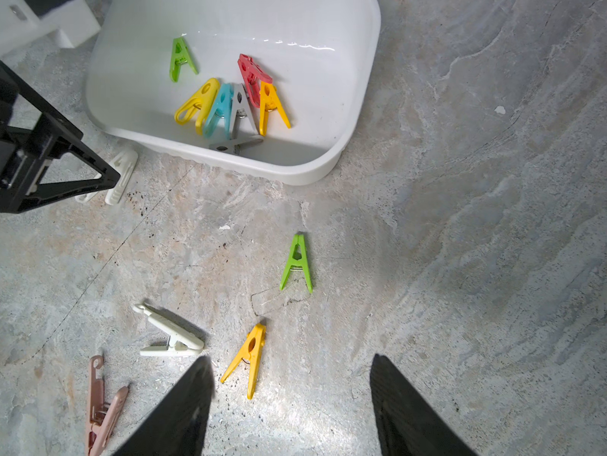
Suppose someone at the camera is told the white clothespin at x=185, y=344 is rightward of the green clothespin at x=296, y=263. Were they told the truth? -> no
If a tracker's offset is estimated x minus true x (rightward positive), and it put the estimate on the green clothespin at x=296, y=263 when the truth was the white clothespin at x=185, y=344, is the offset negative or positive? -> positive
